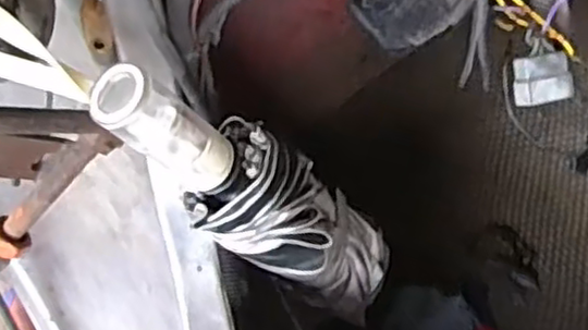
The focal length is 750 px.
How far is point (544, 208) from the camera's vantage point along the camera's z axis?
0.672m

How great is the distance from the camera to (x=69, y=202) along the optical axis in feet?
2.383

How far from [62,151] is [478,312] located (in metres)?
0.353

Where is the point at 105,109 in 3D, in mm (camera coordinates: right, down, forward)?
(-84, -25, 326)

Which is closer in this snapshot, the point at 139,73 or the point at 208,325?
the point at 139,73

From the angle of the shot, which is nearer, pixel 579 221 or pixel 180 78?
pixel 180 78

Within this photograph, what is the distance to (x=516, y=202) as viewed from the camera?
0.670 metres

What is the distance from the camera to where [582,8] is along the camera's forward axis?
78.4 cm

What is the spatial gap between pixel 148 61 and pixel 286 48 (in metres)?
0.362

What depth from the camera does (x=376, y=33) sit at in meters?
0.536

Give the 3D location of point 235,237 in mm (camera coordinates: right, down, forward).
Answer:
(-32, 40, 409)

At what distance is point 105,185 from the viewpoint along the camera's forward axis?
2.388 feet

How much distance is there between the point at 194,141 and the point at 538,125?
0.440 m

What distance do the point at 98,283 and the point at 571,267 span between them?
0.426m

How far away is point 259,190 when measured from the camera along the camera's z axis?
0.399 meters

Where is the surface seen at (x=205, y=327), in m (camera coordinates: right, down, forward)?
(-0.049, 0.089, 0.407)

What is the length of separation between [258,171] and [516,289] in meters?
0.331

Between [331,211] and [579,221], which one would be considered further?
[579,221]

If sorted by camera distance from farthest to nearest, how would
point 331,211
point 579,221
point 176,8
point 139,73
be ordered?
point 579,221, point 331,211, point 176,8, point 139,73

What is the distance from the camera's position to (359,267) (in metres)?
0.502

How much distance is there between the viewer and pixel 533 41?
1.495 ft

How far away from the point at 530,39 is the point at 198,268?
0.237 metres

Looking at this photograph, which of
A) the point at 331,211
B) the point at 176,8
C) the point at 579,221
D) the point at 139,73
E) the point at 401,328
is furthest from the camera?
the point at 579,221
